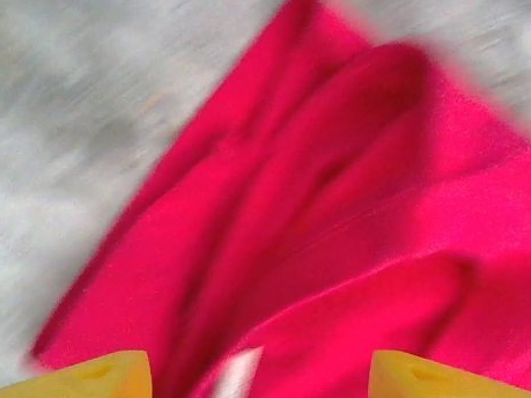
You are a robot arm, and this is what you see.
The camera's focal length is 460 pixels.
Where would the white tag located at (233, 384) be in the camera's coordinate system (x right, y forward, z up)? Give x, y, z in cm.
(-0.8, 17.2, -6.8)
